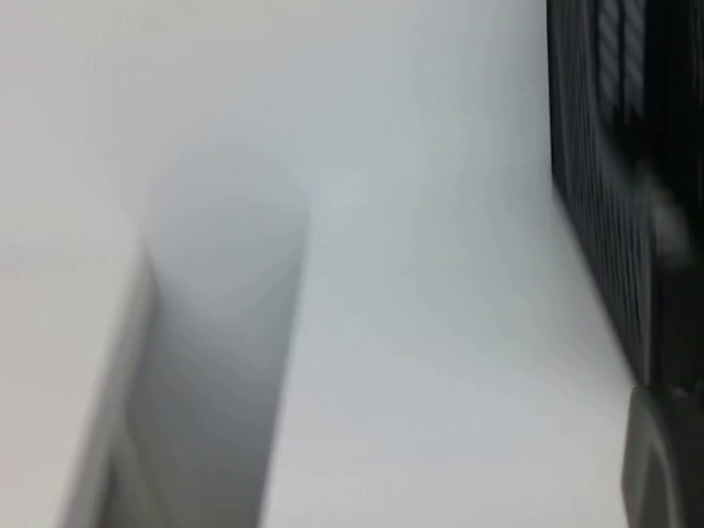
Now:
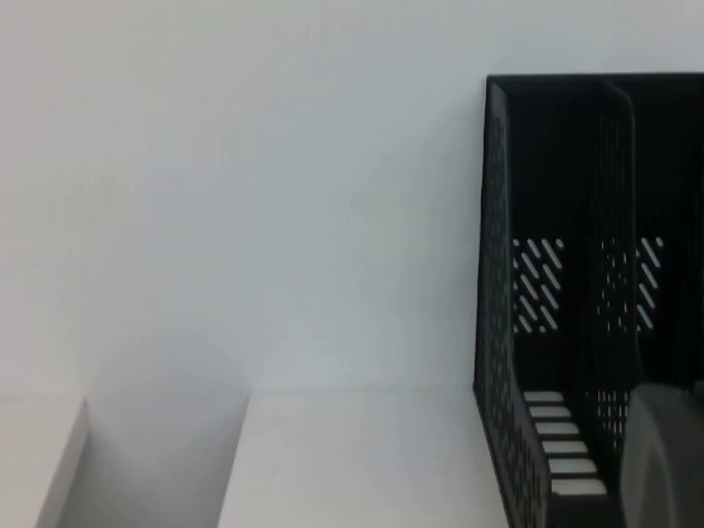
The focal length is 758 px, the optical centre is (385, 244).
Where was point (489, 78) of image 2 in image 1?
out of view
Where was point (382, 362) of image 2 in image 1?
[447, 164]
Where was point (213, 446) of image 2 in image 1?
[282, 272]
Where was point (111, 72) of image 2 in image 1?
out of view
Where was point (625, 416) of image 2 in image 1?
out of view
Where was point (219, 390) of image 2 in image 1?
[279, 212]
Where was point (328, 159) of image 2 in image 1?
out of view
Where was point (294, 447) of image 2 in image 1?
[362, 257]
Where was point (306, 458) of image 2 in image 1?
[377, 265]
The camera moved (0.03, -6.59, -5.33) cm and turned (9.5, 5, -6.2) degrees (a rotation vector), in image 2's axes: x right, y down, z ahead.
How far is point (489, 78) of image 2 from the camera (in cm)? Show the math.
Same point in image 1: out of view, so can't triangulate
Estimated depth ~ 59.6 cm
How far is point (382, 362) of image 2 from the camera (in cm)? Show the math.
Same point in image 1: (447, 164)
Lens distortion: small
Without the rotation = (447, 164) rotated by (-9.5, -5, 6.2) degrees = (382, 293)
Disparity in y = 293 - 362 = -69 px
Pixels from centre = 293 - 244 = 49 px
Depth = (focal length * move down - pixels from centre * move ahead) / disparity = (758 * (-6.59) - 49 * (-5.33)) / (-69) = (-4995.22 - (-261.17)) / (-69) = -4734.05 / (-69) = 68.6 cm
